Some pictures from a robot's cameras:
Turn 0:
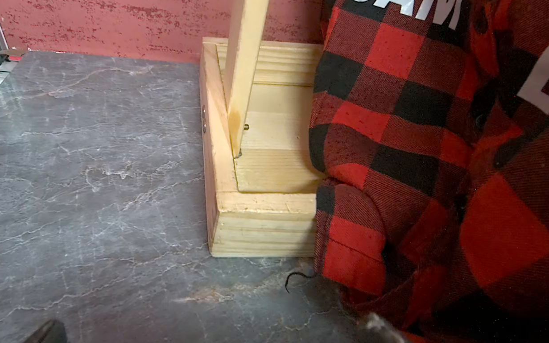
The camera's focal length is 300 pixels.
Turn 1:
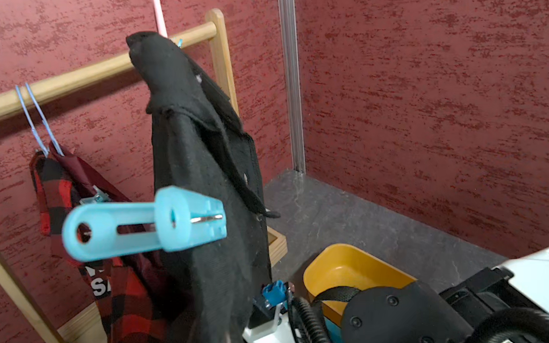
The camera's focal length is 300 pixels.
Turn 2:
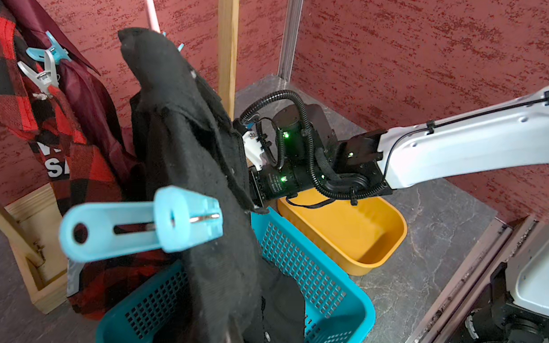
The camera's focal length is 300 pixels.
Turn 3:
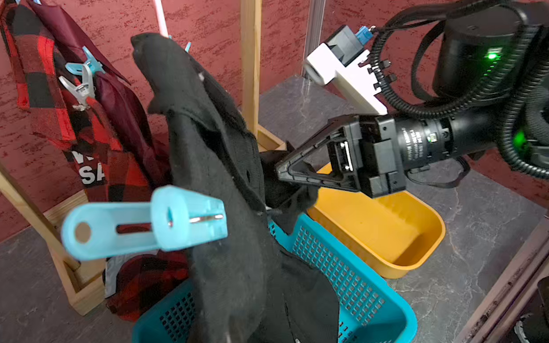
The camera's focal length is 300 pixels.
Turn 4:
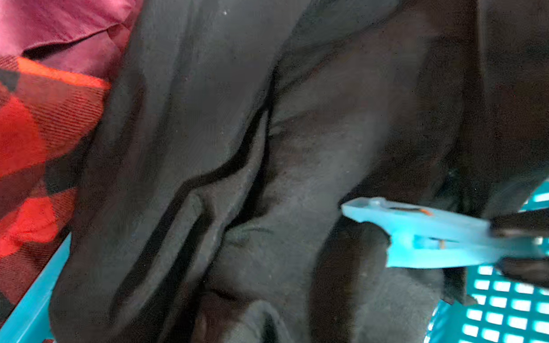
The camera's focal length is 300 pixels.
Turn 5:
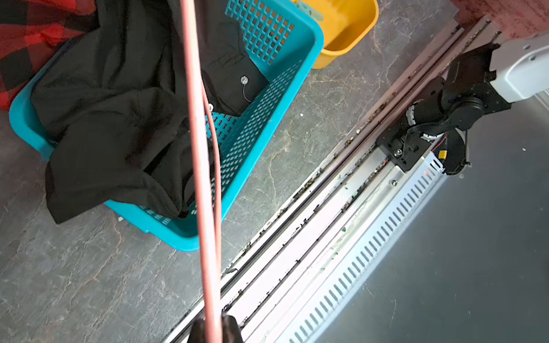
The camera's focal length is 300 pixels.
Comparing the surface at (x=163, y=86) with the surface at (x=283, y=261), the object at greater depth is the surface at (x=283, y=261).
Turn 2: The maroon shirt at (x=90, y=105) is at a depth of 27.3 centimetres.
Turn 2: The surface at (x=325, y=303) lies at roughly 52.7 centimetres from the camera.
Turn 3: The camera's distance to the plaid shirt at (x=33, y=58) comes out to 27.6 centimetres.
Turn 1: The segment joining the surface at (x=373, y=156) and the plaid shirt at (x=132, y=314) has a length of 79.8 centimetres.
